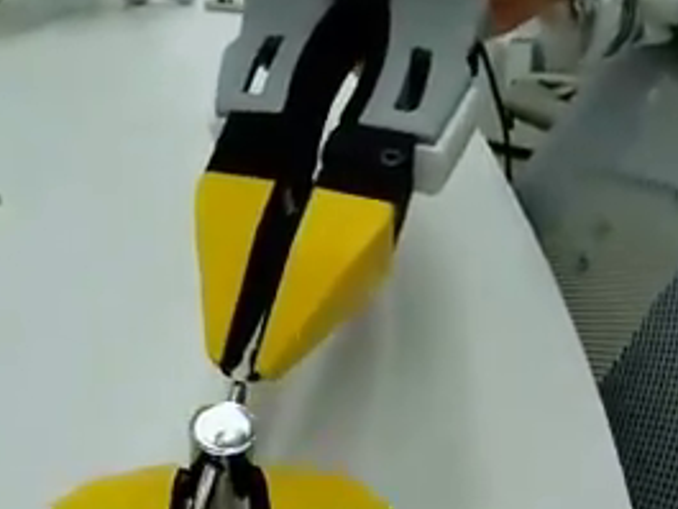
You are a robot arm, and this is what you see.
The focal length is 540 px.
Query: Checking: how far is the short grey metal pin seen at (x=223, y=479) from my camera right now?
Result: about 4.1in
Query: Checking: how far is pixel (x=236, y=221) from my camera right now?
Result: about 5.1in
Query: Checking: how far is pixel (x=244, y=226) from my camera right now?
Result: about 5.1in
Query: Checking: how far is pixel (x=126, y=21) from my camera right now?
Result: about 26.2in
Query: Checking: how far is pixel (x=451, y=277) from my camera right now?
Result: about 10.6in
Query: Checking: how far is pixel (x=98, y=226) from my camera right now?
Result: about 10.1in
